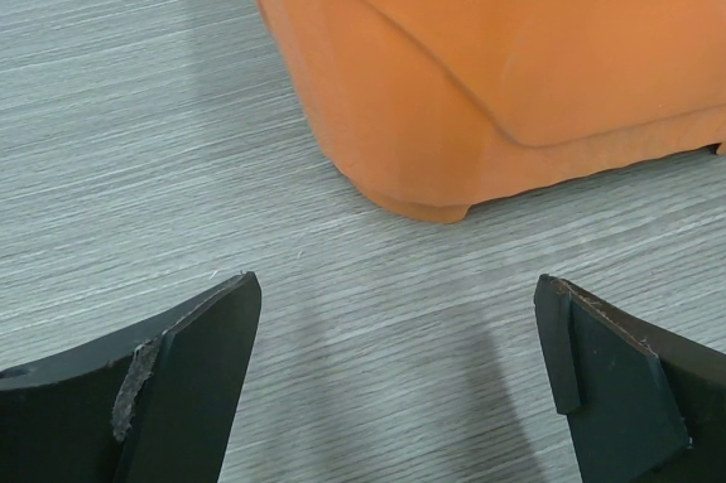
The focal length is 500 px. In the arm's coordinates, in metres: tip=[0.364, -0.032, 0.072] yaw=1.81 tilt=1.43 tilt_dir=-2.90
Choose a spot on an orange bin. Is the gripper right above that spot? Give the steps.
Orange bin: pixel (472, 67)
Going straight down, the gripper lands at: (406, 355)
Error right in the image ≈ 0.023 m
Error up in the image ≈ 0.042 m
Image right, in the arm's axes = (cos(yaw), sin(yaw)) = (cos(1.81), sin(1.81)) = (-0.237, 0.972)
Image up, in the arm's axes = (-sin(yaw), cos(yaw)) = (-0.972, -0.237)
Move = error right * image right + error up * image up = 0.023 * (-0.237, 0.972) + 0.042 * (-0.972, -0.237) = (-0.046, 0.012) m
Goal = tip + move = (0.364, -0.032) + (-0.046, 0.012) = (0.318, -0.020) m
Length of the move = sqrt((-0.046)^2 + 0.012^2) = 0.048 m
Lined up (within 0.02 m)? 0.048 >= 0.02, so no
